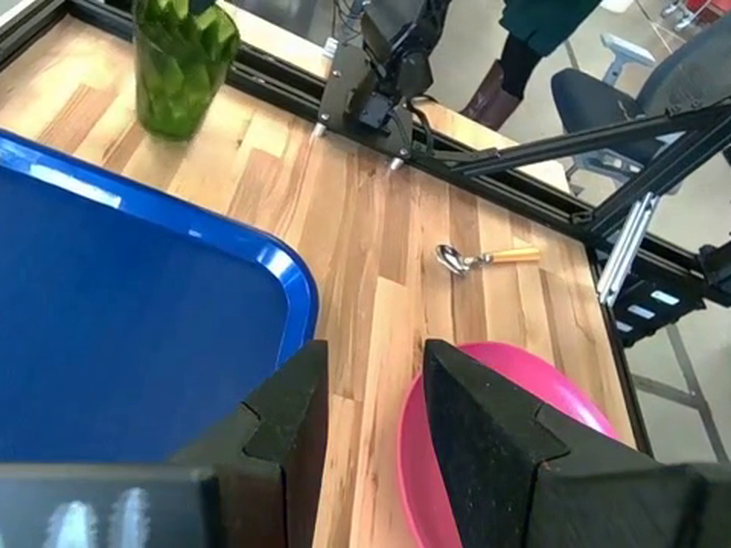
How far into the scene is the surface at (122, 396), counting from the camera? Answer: The depth is 33.5 centimetres.
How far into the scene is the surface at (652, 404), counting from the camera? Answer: The depth is 214.2 centimetres.
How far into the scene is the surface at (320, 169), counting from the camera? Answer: The depth is 57.6 centimetres.
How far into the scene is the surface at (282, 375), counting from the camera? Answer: The depth is 8.5 centimetres.
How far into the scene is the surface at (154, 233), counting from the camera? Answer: The depth is 42.2 centimetres.
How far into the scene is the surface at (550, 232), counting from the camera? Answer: The depth is 71.9 centimetres.
